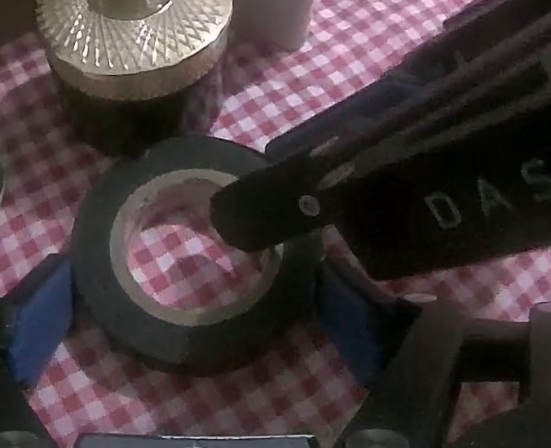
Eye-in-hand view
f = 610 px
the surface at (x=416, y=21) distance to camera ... 21.9 cm
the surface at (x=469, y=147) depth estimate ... 7.1 cm
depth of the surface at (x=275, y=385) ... 15.3 cm
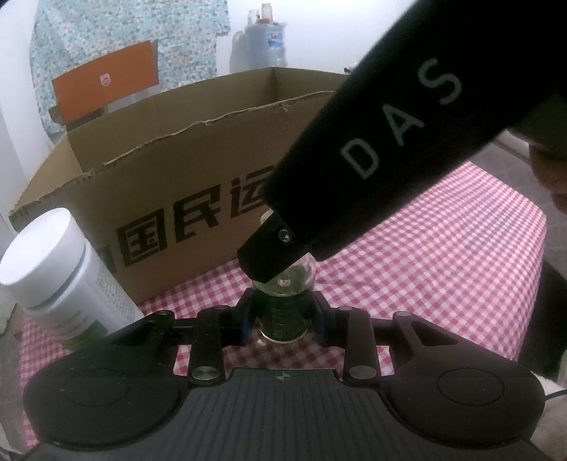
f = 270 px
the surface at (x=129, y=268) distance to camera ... 15.4 cm
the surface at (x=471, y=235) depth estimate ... 20.1 cm
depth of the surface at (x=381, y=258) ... 19.4 cm
